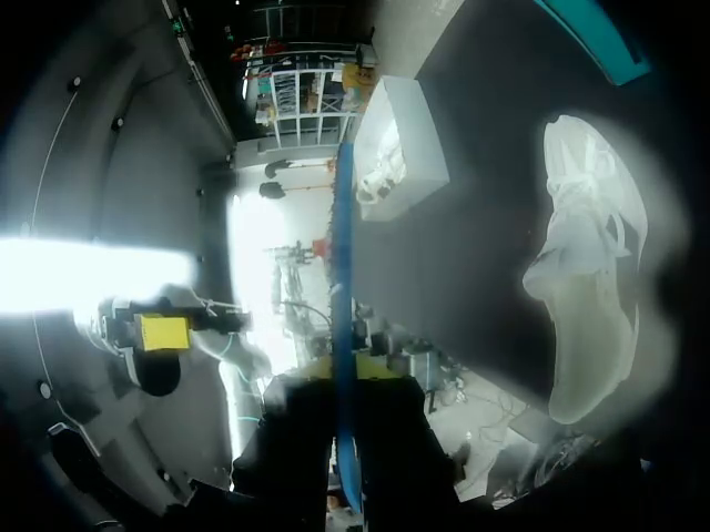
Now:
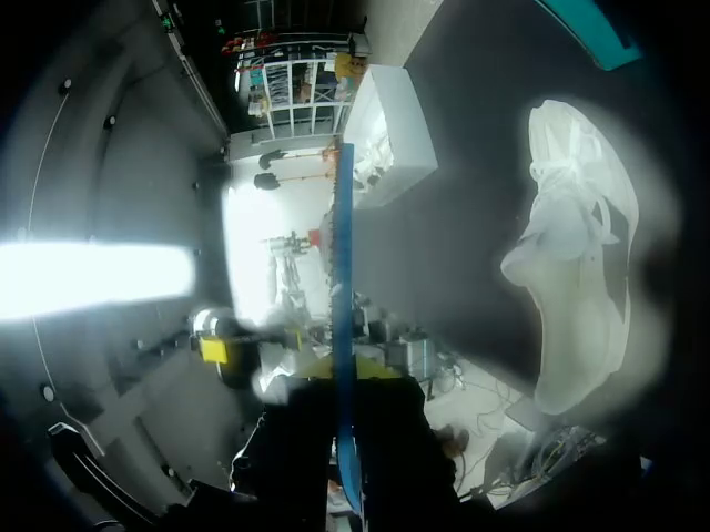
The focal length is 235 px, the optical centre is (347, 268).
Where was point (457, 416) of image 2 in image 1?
[459, 429]
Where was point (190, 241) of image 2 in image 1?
[193, 247]
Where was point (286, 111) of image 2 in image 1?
[293, 120]
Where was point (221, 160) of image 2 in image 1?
[227, 167]
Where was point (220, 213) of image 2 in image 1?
[224, 220]
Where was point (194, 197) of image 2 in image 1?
[199, 204]
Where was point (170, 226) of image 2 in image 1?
[174, 231]
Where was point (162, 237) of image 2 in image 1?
[166, 242]
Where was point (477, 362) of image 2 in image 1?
[482, 374]
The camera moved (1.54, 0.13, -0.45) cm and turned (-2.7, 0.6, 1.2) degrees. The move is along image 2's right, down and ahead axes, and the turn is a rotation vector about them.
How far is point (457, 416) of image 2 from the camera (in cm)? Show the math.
In image 1: (459, 429)
Lens distortion: too large to triangulate
Depth ≈ 159.7 cm
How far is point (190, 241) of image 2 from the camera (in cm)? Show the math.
In image 1: (193, 247)
Lens distortion: too large to triangulate
Depth ≈ 375.5 cm
